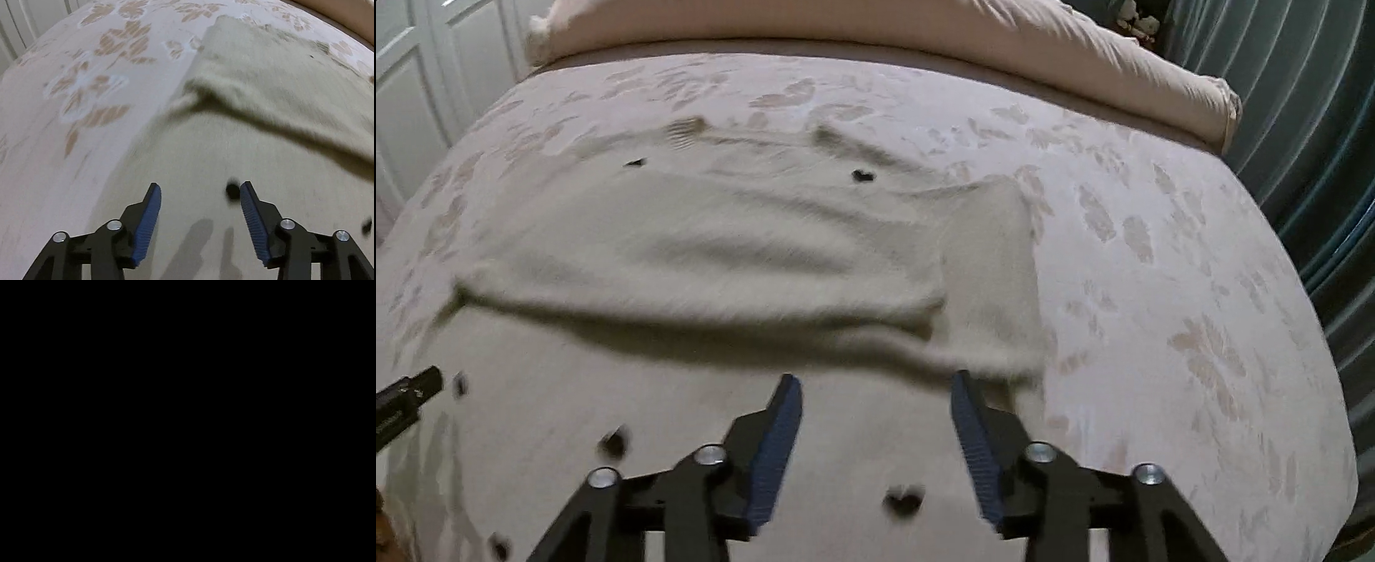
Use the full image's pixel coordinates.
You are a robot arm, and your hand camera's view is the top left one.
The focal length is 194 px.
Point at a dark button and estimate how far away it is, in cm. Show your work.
Position in the image: (232, 190)
Edge pixels: (233, 181), (233, 202)
Apparent size = 202 - 181 = 21 px
True size ≈ 1.7 cm
Distance = focal length × true size / apparent size = 194 × 1.7 / 21 = 15.7 cm
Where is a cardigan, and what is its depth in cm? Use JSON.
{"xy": [279, 105], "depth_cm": 19.4}
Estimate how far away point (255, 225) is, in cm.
8.7
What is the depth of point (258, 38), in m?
0.26
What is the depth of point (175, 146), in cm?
17.2
